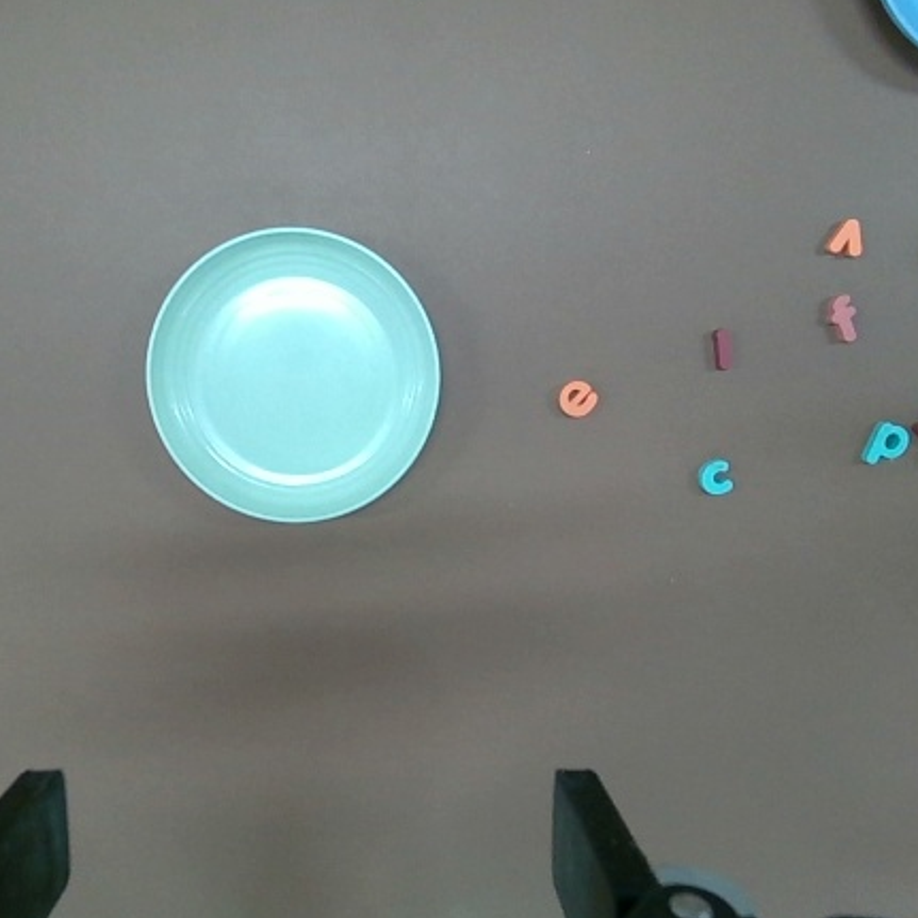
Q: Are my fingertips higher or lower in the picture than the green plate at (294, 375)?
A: Lower.
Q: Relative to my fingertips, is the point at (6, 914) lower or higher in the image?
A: Lower.
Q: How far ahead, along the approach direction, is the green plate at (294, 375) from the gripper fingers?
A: 0.418 m.
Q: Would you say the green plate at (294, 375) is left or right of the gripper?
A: Left.
